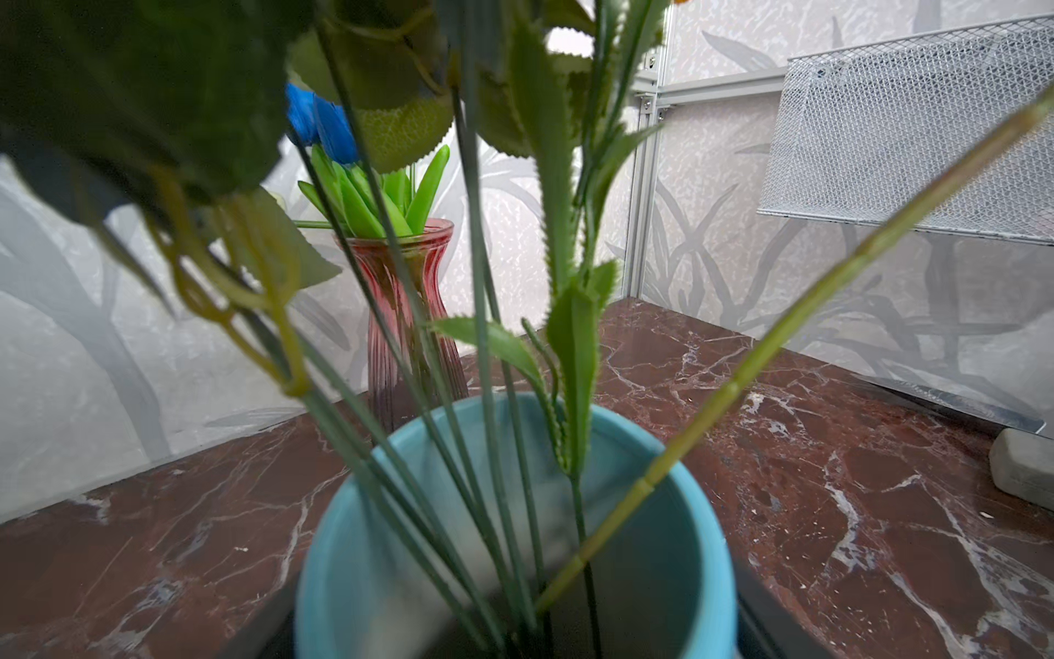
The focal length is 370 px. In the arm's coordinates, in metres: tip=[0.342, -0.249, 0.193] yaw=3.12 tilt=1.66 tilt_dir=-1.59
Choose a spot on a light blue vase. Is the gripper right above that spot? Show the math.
Light blue vase: at (371, 609)
Spot straight below the gripper: (525, 536)
Error right in the picture ≈ -0.028 m
Error up in the picture ≈ -0.025 m
Picture right, in the arm's axes = (cos(yaw), sin(yaw)) = (cos(3.12), sin(3.12)) = (-1.000, 0.022)
Picture up, in the arm's axes = (-sin(yaw), cos(yaw)) = (-0.022, -1.000)
Move = error right × picture right + error up × picture up = -0.028 × (-1.000, 0.022) + (-0.025) × (-0.022, -1.000) = (0.029, 0.024) m
Target = tip + move = (0.342, -0.249) + (0.029, 0.024) = (0.371, -0.225) m
Length of the move = √(0.029² + 0.024²) = 0.038 m
Lined up (within 0.02 m)? 0.038 ≥ 0.02, so no
